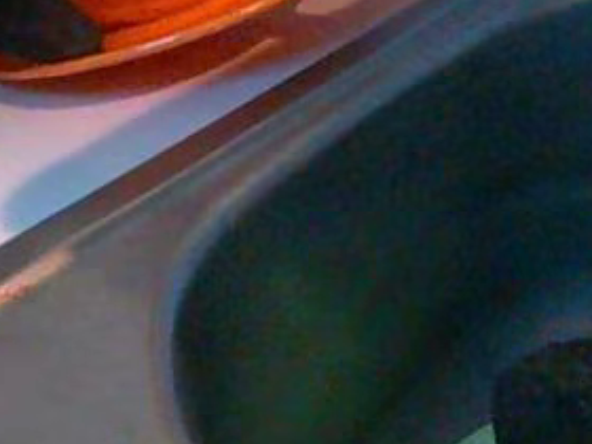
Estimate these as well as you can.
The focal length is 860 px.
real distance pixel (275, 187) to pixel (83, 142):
7.2 centimetres
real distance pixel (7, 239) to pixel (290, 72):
13.3 centimetres
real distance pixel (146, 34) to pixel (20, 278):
13.8 centimetres
